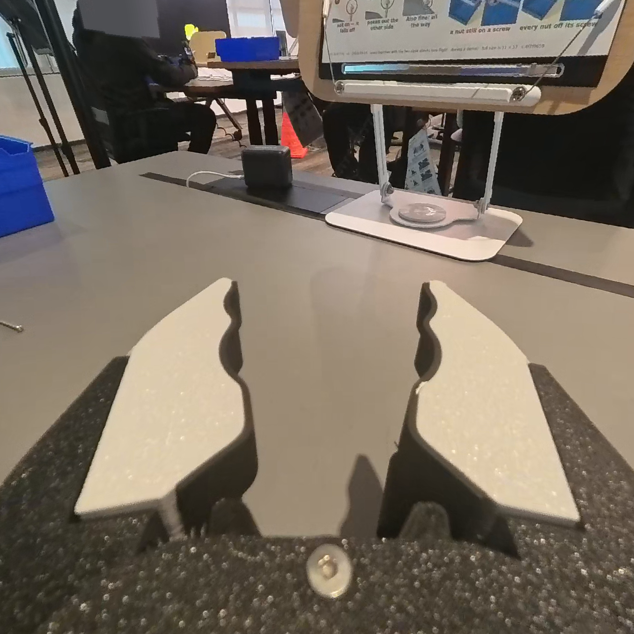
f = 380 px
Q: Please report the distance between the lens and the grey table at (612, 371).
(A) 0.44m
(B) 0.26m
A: (B)
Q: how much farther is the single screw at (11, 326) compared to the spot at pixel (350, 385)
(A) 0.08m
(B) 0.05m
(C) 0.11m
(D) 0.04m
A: (A)
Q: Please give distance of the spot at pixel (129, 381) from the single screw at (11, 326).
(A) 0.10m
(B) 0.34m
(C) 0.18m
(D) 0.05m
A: (B)
